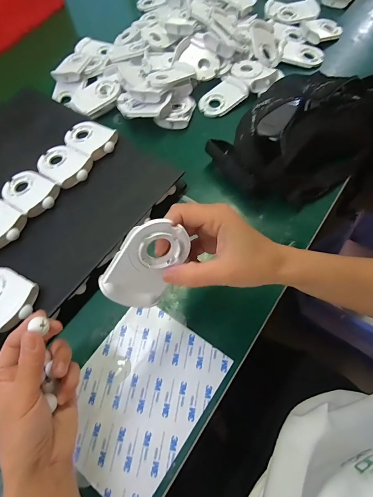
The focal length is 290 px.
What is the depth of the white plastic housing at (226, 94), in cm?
50.1
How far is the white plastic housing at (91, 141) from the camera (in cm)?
43.8
